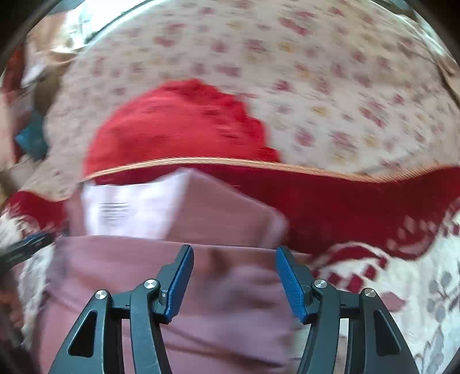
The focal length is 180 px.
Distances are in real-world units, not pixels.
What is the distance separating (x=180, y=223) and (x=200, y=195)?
3.3 centimetres

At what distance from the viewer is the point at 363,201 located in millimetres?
207

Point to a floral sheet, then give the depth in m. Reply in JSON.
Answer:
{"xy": [330, 85], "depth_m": 0.231}

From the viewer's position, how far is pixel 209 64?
0.812 feet

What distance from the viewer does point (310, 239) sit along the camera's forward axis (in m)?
0.198

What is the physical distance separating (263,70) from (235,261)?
0.303m

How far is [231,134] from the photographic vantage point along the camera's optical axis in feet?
0.689

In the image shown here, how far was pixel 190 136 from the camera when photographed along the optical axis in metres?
0.200

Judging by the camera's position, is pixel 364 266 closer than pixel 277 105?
Yes

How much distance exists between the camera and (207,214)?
0.169 meters

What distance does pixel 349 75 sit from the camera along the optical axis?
0.675 ft

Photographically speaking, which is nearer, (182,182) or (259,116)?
(182,182)

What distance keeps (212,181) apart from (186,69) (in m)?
0.253

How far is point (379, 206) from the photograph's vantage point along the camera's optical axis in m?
0.203

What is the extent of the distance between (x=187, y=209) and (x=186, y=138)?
0.090 meters

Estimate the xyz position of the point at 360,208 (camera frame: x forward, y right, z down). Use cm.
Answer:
(20.6, 18.6, 0.7)

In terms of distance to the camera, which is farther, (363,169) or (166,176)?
(363,169)

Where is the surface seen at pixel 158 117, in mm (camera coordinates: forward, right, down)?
(204, -97, -116)
